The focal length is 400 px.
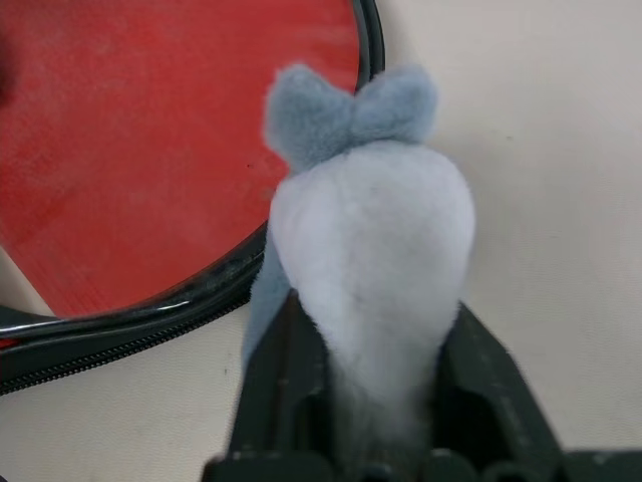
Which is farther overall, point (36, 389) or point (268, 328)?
point (36, 389)

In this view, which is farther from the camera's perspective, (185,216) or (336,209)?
(185,216)

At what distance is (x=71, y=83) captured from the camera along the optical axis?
0.154 meters

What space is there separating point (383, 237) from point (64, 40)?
0.165 m

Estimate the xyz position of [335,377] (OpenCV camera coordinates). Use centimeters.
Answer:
(0.3, 2.2, 6.3)

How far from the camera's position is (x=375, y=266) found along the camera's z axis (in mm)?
62

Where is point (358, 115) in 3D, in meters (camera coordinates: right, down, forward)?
(0.008, -0.023, 0.074)

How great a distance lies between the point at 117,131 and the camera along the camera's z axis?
15.1cm

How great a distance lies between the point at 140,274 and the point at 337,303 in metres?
0.099

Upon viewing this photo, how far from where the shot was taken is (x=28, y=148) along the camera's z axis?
14.8 cm

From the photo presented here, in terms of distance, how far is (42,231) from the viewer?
0.142m

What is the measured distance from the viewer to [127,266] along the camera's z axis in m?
0.139

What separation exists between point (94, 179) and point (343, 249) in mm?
123

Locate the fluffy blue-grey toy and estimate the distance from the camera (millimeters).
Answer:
[366,251], 63 millimeters

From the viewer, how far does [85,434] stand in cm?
13.2

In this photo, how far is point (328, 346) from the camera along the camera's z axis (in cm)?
6.3

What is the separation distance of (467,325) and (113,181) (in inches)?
5.28
